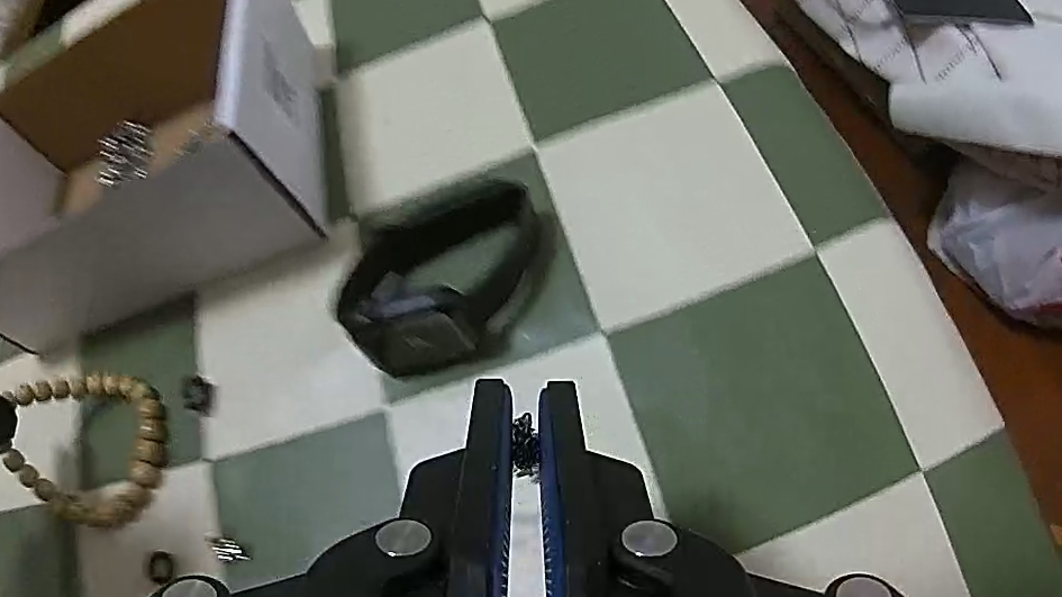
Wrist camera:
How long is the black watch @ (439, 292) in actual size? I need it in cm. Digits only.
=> 7.6
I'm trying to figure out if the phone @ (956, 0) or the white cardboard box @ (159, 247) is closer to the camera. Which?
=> white cardboard box
